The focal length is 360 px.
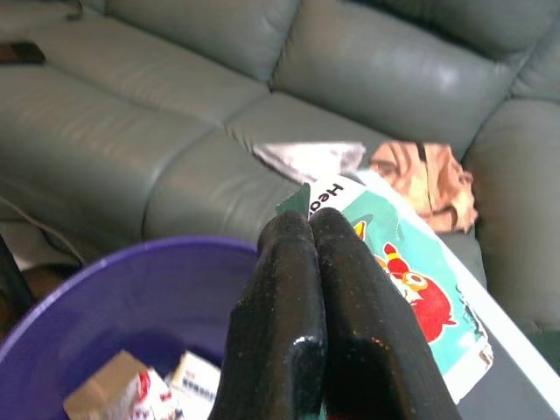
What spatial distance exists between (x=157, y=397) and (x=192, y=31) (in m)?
0.875

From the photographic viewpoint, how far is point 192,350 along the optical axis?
41.8 cm

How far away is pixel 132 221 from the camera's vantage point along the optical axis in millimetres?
625

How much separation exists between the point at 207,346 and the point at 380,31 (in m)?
0.792

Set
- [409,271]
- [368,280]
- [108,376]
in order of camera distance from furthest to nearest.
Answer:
[108,376] > [409,271] > [368,280]

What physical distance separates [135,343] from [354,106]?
721 millimetres

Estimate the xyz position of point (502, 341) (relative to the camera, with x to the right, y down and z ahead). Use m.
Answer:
(0.170, 0.105, 0.268)

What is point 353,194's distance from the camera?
5.44 inches

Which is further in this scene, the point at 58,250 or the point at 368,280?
the point at 58,250

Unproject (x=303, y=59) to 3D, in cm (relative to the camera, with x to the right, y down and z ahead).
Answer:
(5.8, -36.0, 88.1)

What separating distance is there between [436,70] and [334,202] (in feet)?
2.762

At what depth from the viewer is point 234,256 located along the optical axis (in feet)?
1.134

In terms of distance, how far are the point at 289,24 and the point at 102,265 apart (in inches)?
31.82

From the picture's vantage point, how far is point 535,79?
83.6 cm

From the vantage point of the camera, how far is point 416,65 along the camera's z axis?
2.743 ft

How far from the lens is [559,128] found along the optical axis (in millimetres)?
777

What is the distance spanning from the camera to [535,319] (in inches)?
18.92

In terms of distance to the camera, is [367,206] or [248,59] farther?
[248,59]

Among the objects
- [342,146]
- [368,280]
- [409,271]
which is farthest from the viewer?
[342,146]

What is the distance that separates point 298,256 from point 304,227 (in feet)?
0.053

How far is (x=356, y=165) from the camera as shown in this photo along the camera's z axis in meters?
0.745

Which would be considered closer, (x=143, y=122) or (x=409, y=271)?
(x=409, y=271)

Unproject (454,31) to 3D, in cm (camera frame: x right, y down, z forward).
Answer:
(40.9, -40.2, 82.7)
